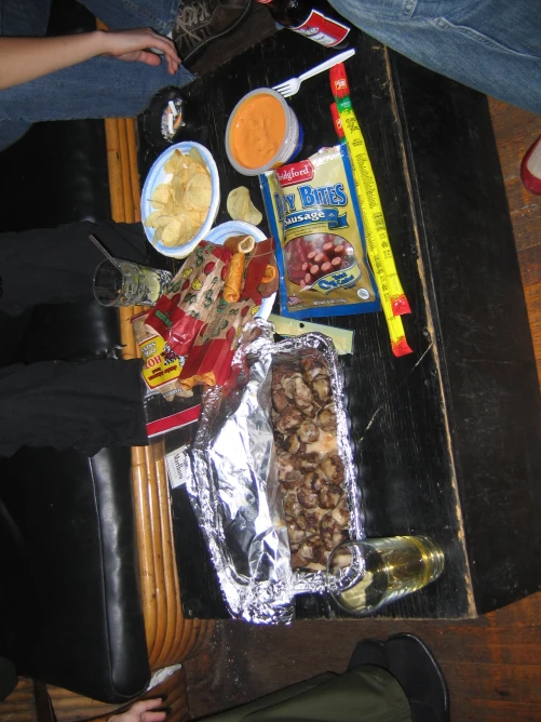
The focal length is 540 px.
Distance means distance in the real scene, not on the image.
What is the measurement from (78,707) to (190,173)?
185 centimetres

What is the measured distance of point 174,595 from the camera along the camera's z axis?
1.61 m

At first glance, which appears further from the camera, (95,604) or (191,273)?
(95,604)

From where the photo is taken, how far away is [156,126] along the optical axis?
149 centimetres

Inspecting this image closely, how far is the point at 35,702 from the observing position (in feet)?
6.36

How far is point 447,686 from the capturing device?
5.52ft

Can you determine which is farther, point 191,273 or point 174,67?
point 174,67

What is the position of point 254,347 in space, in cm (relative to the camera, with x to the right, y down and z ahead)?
(-4, -3, 126)

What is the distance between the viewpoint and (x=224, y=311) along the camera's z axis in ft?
4.17

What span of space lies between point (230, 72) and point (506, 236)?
2.73 ft

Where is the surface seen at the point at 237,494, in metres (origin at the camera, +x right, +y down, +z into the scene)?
(-0.08, 0.31, 1.28)

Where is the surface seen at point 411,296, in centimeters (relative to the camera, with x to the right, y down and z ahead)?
(29, -13, 110)

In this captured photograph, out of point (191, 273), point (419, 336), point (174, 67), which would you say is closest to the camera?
point (419, 336)

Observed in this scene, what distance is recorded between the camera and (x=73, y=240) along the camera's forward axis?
162cm

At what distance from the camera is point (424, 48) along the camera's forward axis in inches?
37.4

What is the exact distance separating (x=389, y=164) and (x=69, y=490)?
1.29 m

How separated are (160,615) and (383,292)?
1147 millimetres

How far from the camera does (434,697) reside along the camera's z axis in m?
1.61

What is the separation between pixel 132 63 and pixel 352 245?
978mm

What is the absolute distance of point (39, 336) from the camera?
182 cm

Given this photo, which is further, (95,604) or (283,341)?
(95,604)

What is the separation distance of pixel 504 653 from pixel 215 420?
3.59ft

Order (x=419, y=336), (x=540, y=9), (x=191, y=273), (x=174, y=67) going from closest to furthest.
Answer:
(x=540, y=9), (x=419, y=336), (x=191, y=273), (x=174, y=67)
